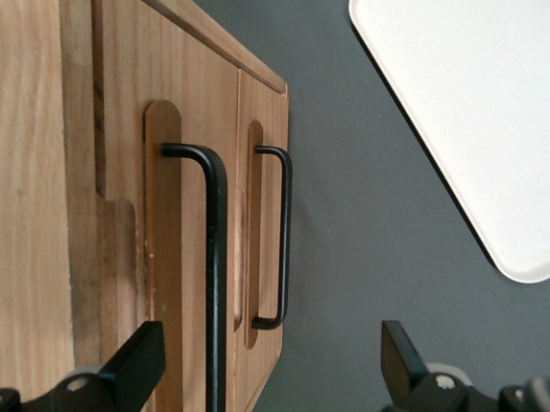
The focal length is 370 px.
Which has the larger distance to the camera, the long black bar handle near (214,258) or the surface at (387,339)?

The long black bar handle near (214,258), it's more distant.

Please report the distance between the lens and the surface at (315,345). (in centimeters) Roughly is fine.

48cm.

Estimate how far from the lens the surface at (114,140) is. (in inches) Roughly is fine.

6in, roughly.

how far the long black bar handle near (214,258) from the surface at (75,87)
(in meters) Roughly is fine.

approx 0.09m

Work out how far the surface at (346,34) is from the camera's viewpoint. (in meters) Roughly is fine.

Its depth is about 0.42m.

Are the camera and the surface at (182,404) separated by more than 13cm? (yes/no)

yes

